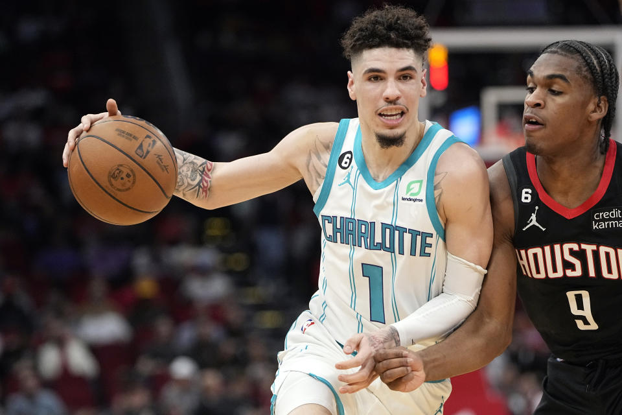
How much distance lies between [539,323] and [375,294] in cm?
96

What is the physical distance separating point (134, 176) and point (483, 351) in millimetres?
1731

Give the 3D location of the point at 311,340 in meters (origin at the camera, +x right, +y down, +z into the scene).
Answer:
(0.00, 0.60, 7.31)

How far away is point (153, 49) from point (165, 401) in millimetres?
14074

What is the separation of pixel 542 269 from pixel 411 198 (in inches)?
27.4

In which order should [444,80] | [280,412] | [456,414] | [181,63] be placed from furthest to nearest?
[181,63]
[444,80]
[456,414]
[280,412]

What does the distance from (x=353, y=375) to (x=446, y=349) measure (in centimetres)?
95

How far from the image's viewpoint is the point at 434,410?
23.7 feet

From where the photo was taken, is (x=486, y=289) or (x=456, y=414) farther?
(x=456, y=414)

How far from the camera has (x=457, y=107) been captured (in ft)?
58.2

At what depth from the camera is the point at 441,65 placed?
16422 mm

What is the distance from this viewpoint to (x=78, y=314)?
69.8 feet

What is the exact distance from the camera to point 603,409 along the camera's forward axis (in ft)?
23.5

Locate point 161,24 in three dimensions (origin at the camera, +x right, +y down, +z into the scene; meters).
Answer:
(-2.94, -3.58, 31.73)

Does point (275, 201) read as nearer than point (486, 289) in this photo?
No

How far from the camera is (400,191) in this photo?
7.09 meters

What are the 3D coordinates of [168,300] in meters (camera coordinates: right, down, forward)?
(-1.99, 1.30, 22.58)

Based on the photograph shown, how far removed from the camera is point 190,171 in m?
8.05

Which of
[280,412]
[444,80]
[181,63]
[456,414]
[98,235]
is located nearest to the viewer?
[280,412]

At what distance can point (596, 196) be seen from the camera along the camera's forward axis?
709cm

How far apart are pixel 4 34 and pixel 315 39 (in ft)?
22.4

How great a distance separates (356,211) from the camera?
7.19 meters
